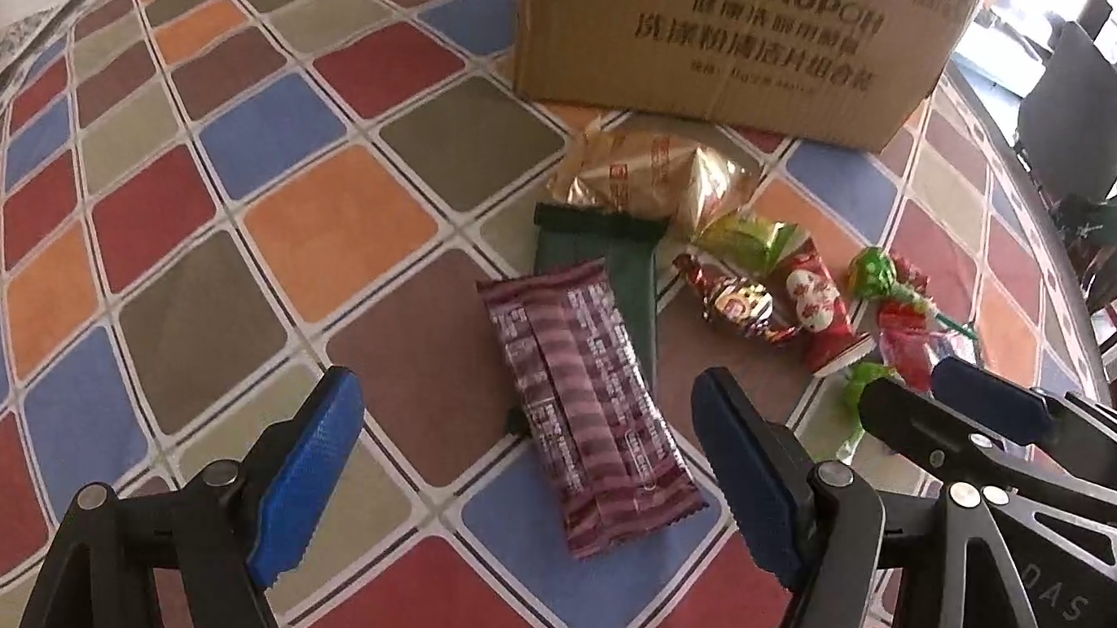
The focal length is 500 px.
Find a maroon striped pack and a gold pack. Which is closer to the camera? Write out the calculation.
Maroon striped pack: pixel (591, 404), depth: about 14.9 cm
Gold pack: pixel (648, 176), depth: about 18.5 cm
Comparison: 14.9 < 18.5
Closer: maroon striped pack
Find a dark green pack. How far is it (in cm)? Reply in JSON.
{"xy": [615, 257], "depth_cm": 18.9}
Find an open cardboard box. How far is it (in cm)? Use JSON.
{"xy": [737, 13], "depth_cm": 19.0}
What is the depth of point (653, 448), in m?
0.144
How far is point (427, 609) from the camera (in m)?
0.123
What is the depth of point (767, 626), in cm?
12.0
